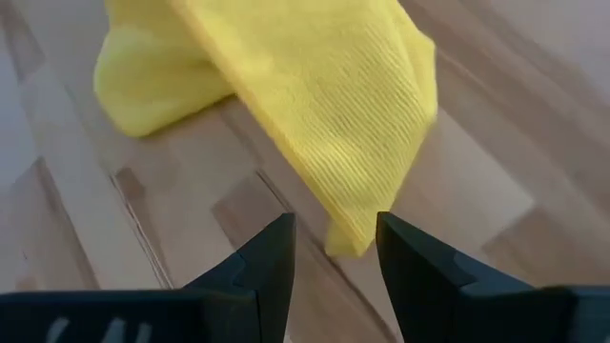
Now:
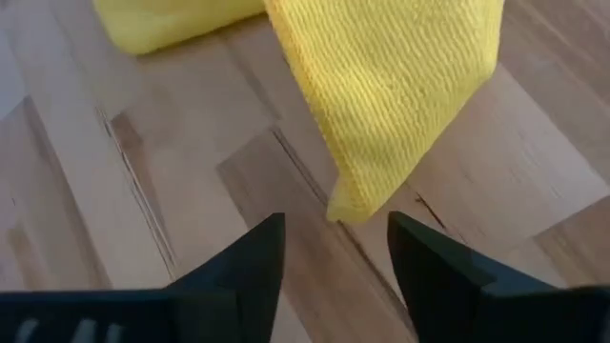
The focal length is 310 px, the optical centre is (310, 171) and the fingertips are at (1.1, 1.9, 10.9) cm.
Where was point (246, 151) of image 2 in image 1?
[235, 192]
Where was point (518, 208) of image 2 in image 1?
[466, 222]
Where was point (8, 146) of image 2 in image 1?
[21, 203]
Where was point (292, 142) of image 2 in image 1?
[274, 180]
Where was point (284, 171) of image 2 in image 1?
[269, 205]
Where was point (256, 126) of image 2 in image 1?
[243, 170]
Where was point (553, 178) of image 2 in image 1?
[490, 196]
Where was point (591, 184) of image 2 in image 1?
[518, 198]
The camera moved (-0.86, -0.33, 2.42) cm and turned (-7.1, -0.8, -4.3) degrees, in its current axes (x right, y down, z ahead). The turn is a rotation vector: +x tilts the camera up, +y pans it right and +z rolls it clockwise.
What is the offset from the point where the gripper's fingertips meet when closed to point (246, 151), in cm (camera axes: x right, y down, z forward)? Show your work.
Match in image 1: (235, 192)
Lens distortion: small
Corrected for the turn = (235, 192) rotated by (7.1, 0.8, 4.3) degrees = (240, 148)
Shift in x = 240 - 246 = -6 px, too small to triangulate
Depth ≈ 15.4 cm
Right of the camera = (x - centre x) * depth / focal length = (246 - 310) * 15.4 / 310 = -3.2 cm
Down from the camera = (y - centre y) * depth / focal length = (151 - 171) * 15.4 / 310 = -1.0 cm
From the fingertips = (right, down, depth) - fingertips = (-3.2, -1.0, 15.4) - (1.1, 1.9, 10.9) = (-4.3, -2.9, 4.5) cm
Is that point where the fingertips would close? no
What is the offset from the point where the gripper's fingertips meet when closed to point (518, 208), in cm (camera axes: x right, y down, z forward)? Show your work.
Match in image 1: (466, 222)
Lens distortion: small
Corrected for the turn = (466, 222) rotated by (7.1, 0.8, 4.3) degrees = (466, 195)
Shift in x = 466 - 518 = -52 px
Pixels from centre = 466 - 310 = 156 px
Depth = (focal length * move right - pixels from centre * move ahead) / shift = (310 * (-0.86) - 156 * 2.42) / (-52) = (-266.6 - 377.52) / (-52) = -644.12 / (-52) = 12.4 cm
Right of the camera = (x - centre x) * depth / focal length = (518 - 310) * 12.4 / 310 = 8.3 cm
Down from the camera = (y - centre y) * depth / focal length = (208 - 171) * 12.4 / 310 = 1.5 cm
From the fingertips = (right, down, depth) - fingertips = (8.3, 1.5, 12.4) - (1.1, 1.9, 10.9) = (7.2, -0.4, 1.5) cm
Is that point where the fingertips would close? no
